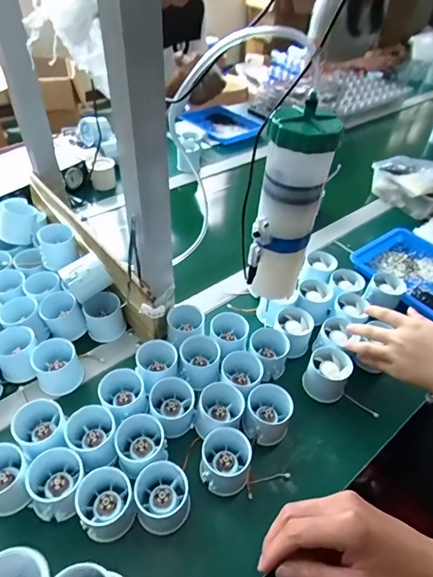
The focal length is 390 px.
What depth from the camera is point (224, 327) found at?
1.863 ft

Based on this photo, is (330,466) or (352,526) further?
(330,466)

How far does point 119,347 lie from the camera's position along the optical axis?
0.555m

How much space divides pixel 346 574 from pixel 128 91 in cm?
43.4

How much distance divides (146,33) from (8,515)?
475 mm

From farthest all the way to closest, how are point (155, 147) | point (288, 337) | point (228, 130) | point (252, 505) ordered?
1. point (228, 130)
2. point (288, 337)
3. point (252, 505)
4. point (155, 147)

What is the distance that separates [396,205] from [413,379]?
0.617m

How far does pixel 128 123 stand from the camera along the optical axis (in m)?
0.356

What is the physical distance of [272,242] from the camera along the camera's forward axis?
14.42 inches

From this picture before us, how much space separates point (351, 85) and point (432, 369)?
56.68 inches

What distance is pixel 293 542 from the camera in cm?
31.4

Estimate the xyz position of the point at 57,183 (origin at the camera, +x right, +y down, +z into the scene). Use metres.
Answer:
(-0.288, -0.192, 0.704)

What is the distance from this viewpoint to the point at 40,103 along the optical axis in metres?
0.599

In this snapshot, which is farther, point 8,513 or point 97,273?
point 97,273

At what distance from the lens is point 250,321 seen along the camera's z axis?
60.9 cm

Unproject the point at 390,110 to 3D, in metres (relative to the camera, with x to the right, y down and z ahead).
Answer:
(0.643, -0.657, 1.433)

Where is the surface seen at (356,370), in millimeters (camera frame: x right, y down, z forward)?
(193, 112, 533)

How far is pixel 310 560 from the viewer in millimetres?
324

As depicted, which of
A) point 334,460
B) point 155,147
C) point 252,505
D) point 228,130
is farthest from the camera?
point 228,130

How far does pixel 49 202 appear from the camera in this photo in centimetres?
65.4

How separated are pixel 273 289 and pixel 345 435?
22.0 cm

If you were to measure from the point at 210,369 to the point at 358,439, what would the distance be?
20.4cm

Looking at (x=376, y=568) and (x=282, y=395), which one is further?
(x=282, y=395)
